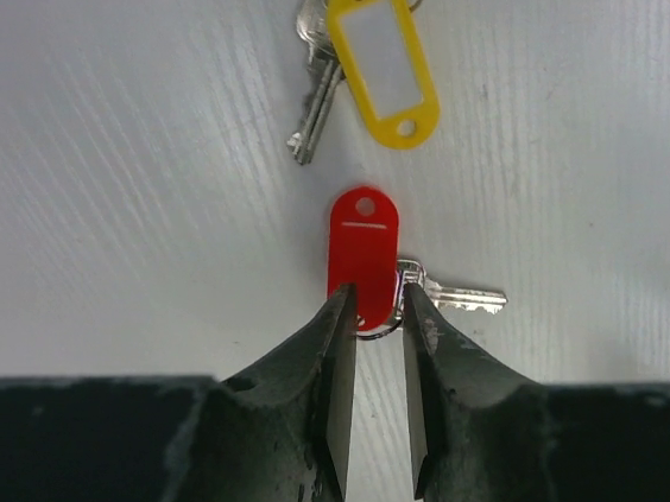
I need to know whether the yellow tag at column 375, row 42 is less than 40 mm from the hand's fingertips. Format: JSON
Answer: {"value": false}
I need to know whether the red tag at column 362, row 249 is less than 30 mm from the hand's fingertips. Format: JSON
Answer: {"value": true}
